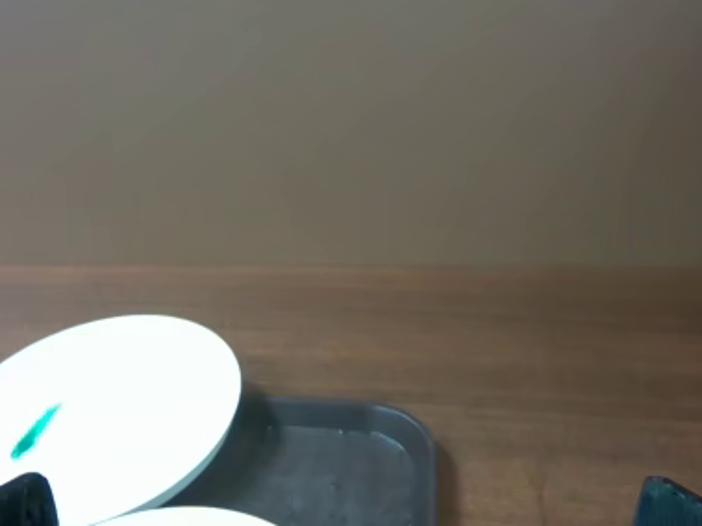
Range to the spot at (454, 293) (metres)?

Somewhere near 0.570 m.

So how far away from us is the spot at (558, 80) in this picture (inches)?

Roughly 21.0 in.

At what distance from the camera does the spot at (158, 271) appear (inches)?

Close to 25.4 in.

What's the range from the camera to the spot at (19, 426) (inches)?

It's about 15.1 in away.

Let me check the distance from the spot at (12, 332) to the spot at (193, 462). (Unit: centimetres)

Estimated: 30.4 cm.

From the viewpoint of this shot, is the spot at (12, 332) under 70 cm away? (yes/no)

yes

